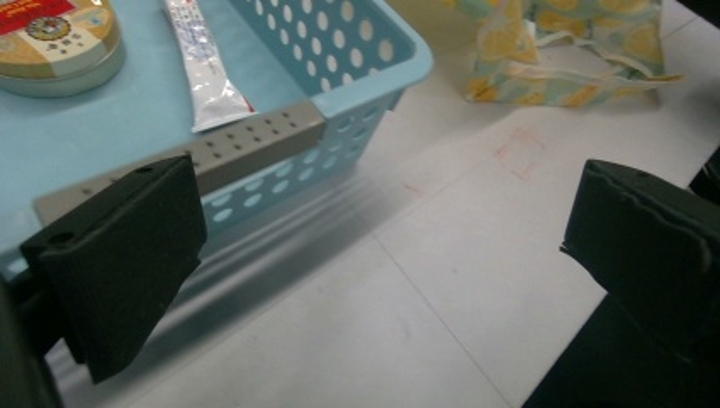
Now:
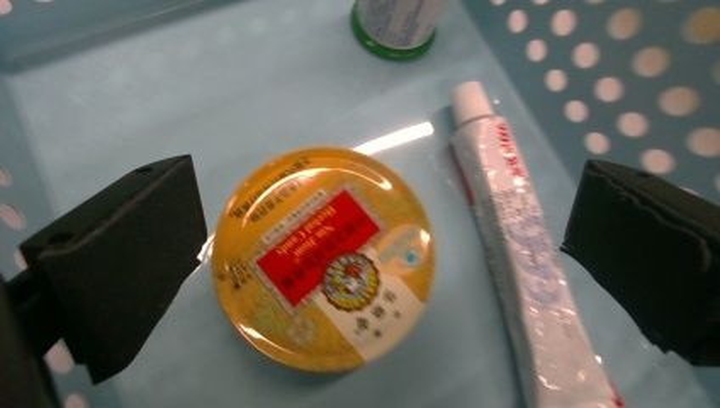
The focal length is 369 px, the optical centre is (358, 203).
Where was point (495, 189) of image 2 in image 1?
[170, 6]
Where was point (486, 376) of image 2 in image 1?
[172, 113]
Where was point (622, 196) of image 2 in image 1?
on the gripper
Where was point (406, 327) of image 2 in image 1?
[85, 49]
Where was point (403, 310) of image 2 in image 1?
[84, 42]
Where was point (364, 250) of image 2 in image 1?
[61, 16]
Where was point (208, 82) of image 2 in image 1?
out of view
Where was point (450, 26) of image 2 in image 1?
out of view
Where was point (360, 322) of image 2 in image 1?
[51, 45]
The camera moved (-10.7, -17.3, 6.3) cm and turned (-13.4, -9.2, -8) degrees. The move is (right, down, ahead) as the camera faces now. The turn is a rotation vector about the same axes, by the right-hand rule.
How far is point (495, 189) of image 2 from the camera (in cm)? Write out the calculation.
Same point in image 1: (170, 6)
Lens distortion: small
Without the rotation = (170, 6) rotated by (13.4, 9.2, 8) degrees = (252, -129)
Shift in y = -129 - 189 = -318 px
Pixels from centre = -129 - 203 = -332 px
Depth = (focal length * move down - pixels from centre * move ahead) / shift = (369 * (-17.3) - (-332) * 6.3) / (-318) = (-6383.7 - (-2091.6)) / (-318) = -4292.1 / (-318) = 13.5 cm
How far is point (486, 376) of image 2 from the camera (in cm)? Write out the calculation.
Same point in image 1: (172, 113)
Lens distortion: small
Without the rotation = (172, 113) rotated by (13.4, 9.2, 8) degrees = (248, 1)
Shift in y = 1 - 376 = -375 px
Pixels from centre = 1 - 203 = -202 px
Depth = (focal length * move down - pixels from centre * move ahead) / shift = (369 * (-17.3) - (-202) * 6.3) / (-375) = (-6383.7 - (-1272.6)) / (-375) = -5111.1 / (-375) = 13.6 cm
